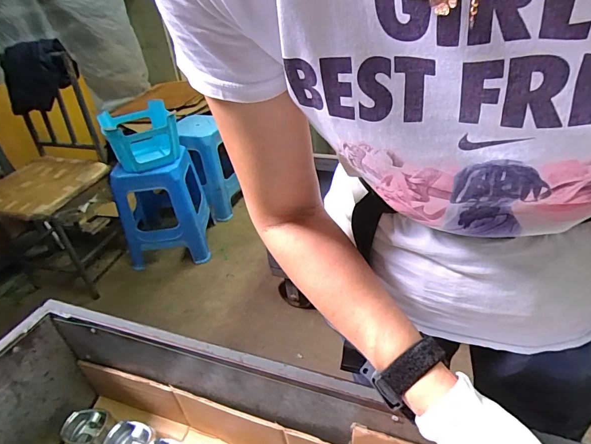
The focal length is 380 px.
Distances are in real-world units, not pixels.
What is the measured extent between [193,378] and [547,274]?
1.642ft

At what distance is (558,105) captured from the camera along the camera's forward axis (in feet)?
0.588

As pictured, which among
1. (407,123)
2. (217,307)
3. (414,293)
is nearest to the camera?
(407,123)

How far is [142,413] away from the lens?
2.339ft

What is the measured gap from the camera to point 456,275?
322mm

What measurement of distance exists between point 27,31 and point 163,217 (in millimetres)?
1142

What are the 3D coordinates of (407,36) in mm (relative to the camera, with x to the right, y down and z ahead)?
(56, -92, 187)

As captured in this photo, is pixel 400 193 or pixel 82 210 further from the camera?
pixel 82 210

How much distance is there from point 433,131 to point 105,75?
2.345 m

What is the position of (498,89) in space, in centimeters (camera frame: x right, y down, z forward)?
(9.9, -6.4, 18.3)

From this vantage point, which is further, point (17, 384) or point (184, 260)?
point (184, 260)

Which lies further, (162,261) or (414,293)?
(162,261)

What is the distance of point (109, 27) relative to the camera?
83.47 inches

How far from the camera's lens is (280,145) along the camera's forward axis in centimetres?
30.3

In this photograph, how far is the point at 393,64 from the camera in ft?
0.659

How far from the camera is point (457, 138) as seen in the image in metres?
0.213

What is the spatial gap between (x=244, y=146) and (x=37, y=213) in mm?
1295

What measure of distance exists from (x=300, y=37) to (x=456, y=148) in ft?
0.354

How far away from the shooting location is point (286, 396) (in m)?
0.508

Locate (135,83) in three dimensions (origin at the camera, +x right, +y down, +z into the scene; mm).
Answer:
(-990, -856, 2353)

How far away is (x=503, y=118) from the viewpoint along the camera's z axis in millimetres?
192

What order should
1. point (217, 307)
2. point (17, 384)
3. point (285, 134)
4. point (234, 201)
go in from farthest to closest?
point (234, 201)
point (217, 307)
point (17, 384)
point (285, 134)

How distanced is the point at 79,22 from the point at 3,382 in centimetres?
208.1
